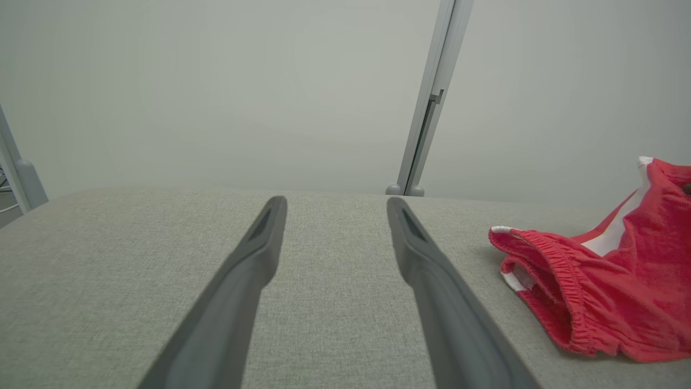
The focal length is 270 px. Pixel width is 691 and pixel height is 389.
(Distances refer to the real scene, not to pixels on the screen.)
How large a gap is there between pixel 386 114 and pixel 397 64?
11.5cm

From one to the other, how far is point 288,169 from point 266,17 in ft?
1.138

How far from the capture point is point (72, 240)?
0.266 metres

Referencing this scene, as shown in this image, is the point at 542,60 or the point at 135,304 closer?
the point at 135,304

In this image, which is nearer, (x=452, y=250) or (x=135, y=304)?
(x=135, y=304)

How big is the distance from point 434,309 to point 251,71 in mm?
634

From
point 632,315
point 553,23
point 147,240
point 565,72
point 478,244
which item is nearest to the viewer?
point 632,315

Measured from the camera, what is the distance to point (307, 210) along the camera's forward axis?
36.5 cm

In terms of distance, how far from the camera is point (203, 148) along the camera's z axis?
2.165 ft

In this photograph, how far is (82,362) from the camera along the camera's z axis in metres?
0.165

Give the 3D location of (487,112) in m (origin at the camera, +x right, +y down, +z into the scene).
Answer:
(0.362, -0.187, 0.664)

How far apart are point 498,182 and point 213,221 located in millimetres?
756

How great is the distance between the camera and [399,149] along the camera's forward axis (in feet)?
2.291

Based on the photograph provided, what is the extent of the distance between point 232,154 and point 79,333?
0.534 m

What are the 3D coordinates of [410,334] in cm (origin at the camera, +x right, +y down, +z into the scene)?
(5.3, 11.9, 20.9)

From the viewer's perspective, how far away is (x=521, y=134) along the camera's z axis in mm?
699

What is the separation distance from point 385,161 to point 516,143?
0.360 meters

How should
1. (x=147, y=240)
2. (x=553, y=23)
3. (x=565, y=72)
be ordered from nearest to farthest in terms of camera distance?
1. (x=147, y=240)
2. (x=553, y=23)
3. (x=565, y=72)

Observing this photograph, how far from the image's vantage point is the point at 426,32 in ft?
1.869

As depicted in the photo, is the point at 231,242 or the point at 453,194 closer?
the point at 231,242

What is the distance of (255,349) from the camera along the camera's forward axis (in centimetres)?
18.7

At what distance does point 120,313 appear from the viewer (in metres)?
0.199

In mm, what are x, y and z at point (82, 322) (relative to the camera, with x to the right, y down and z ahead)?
(-198, 103, 189)
